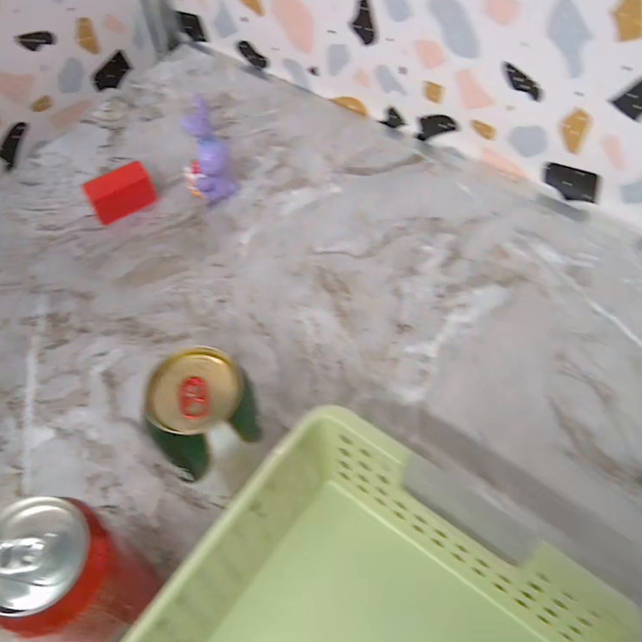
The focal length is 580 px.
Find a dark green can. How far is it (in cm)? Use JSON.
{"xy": [201, 395], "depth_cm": 32.2}
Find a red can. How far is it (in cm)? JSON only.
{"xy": [63, 585], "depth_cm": 27.4}
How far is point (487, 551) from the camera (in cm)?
33.5
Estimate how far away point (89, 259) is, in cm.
53.1
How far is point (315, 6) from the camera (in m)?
0.593
